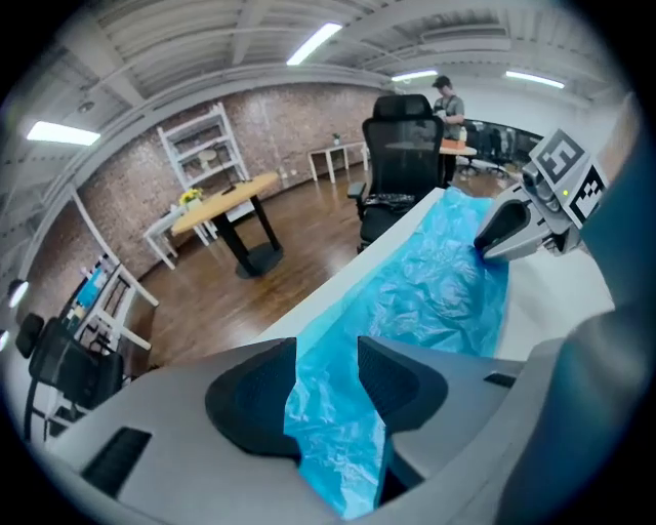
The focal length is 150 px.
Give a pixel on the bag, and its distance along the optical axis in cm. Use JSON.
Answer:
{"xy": [440, 287], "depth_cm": 16.0}

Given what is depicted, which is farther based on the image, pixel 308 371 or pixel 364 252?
pixel 364 252

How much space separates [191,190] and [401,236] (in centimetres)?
169.9

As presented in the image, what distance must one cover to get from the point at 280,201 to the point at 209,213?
2.31 metres

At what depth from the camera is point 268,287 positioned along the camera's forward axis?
129.8cm

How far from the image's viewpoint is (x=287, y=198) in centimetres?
298.1

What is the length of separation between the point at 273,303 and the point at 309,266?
17.75 inches

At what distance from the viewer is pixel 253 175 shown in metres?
2.81

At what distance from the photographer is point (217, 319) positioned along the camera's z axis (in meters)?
1.14

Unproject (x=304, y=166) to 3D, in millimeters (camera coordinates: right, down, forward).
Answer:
(-479, -2205, 3380)

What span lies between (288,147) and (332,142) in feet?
4.15

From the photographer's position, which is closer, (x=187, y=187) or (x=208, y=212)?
(x=208, y=212)

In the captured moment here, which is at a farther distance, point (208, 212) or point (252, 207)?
point (252, 207)

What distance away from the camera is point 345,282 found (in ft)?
0.65

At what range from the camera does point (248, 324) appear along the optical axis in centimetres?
106.1

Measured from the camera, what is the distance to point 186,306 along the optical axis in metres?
1.32

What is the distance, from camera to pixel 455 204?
27.7 centimetres

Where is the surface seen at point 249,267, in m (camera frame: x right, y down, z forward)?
(-0.703, 0.081, 1.361)
